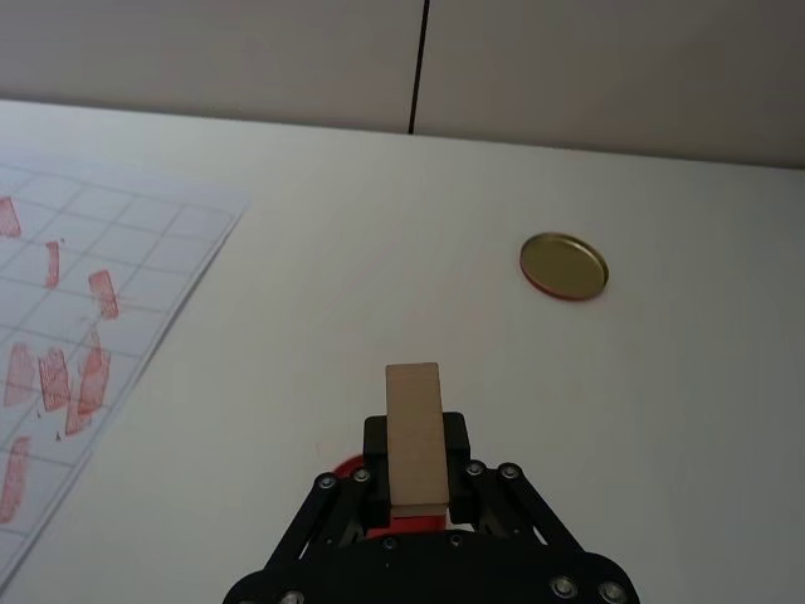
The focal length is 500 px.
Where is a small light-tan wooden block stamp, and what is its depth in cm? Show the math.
Pixel: (418, 458)
Edges: (410, 364), (420, 514)
Size in pixels = √((420 - 410)² + (514 - 364)²) = 150 px
Physical size ≈ 4.8 cm
Distance = focal length × physical size / size in pixels = 500 × 4.8 / 150 = 16.0 cm
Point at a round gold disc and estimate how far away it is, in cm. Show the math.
Pixel: (560, 264)
Edges: (524, 247), (604, 287)
Size in pixels = √((604 - 524)² + (287 - 247)²) = 89 px
Physical size ≈ 6.5 cm
Distance = focal length × physical size / size in pixels = 500 × 6.5 / 89 = 36.5 cm
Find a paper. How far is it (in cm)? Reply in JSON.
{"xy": [107, 246], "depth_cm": 33.7}
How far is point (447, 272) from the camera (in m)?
0.358
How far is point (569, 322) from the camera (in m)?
0.342
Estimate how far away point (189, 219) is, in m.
0.361
